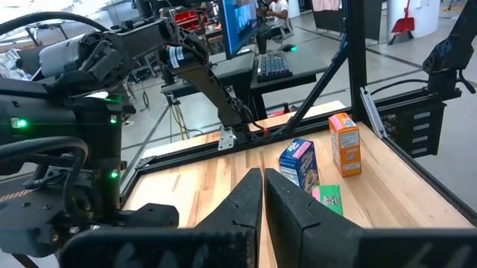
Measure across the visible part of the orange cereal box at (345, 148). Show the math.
Real size: about 14.0 cm
Edges: (342, 113), (349, 175)
Size in the image = sqrt((349 - 342)^2 + (175 - 113)^2) = 62 px
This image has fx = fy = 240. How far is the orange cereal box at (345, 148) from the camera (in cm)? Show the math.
Distance = focal length * real size / size in the image = 240 * 14.0 / 62 = 54.2 cm
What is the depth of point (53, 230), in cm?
19.0
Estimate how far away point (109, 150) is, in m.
0.252
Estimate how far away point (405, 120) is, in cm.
71.1
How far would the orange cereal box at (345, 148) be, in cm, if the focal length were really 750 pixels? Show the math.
Distance = focal length * real size / size in the image = 750 * 14.0 / 62 = 169.4 cm
